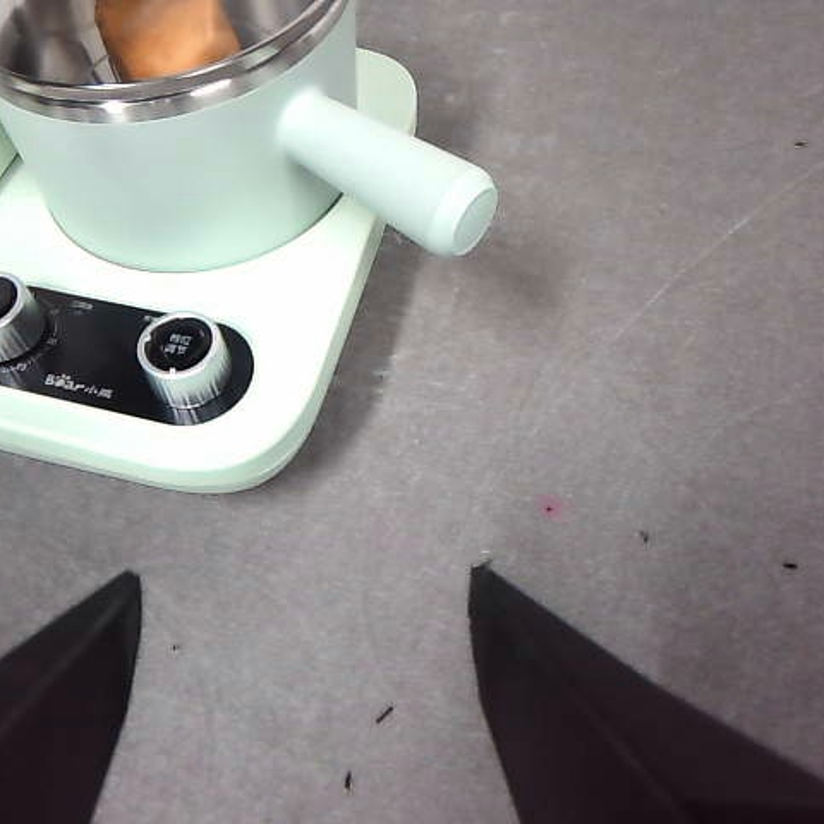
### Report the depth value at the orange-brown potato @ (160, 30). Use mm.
about 297 millimetres

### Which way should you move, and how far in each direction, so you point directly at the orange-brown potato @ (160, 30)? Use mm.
left 54 millimetres / up 100 millimetres

